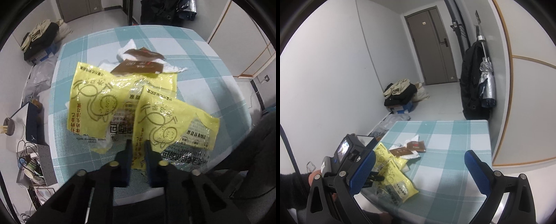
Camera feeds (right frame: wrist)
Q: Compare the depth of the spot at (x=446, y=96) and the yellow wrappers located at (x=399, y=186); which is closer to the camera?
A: The yellow wrappers located at (x=399, y=186) is in front.
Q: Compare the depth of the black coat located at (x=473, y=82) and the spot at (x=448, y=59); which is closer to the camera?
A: The black coat located at (x=473, y=82) is in front.
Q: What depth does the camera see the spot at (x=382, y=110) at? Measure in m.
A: Somewhere near 1.446 m.
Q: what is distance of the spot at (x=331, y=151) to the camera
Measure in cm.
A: Close to 75.1 cm.
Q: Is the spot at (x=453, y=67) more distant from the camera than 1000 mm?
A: yes
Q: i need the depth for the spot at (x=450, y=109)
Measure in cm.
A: 134.7 cm or so.
